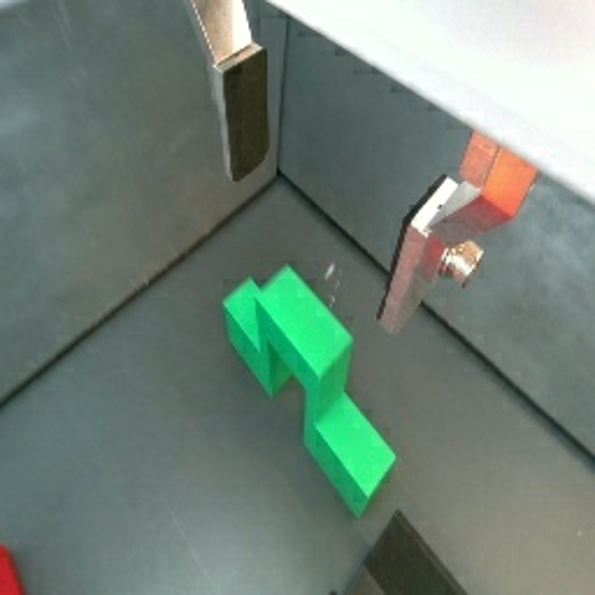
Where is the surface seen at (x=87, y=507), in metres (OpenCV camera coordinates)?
(-0.154, 0.118, 0.273)

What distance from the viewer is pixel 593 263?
10.73 inches

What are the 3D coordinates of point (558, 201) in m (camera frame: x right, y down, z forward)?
(0.206, -0.057, 0.277)

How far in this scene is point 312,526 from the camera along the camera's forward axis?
269 mm

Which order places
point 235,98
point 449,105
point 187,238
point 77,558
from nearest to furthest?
point 449,105 → point 235,98 → point 77,558 → point 187,238

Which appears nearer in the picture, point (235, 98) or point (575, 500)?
point (235, 98)

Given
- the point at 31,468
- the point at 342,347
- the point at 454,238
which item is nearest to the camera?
the point at 454,238

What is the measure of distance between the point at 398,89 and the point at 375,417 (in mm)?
227

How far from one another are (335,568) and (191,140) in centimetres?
32.4

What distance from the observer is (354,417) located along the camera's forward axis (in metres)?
0.260

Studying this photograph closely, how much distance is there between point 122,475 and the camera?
284 mm

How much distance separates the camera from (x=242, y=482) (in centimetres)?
28.2

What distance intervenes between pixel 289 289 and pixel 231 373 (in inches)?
4.42

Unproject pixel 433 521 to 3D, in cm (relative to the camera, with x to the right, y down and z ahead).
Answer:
(10.7, 12.4, 27.0)

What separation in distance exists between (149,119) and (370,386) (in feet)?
0.936

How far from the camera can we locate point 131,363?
0.330m

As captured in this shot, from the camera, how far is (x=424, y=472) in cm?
28.6

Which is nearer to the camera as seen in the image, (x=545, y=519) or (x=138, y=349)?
(x=545, y=519)

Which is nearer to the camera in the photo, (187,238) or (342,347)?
(342,347)

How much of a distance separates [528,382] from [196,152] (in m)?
0.355

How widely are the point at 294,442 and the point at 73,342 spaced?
214 mm

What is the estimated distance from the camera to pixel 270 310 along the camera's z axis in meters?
0.235

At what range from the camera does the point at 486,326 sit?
325mm
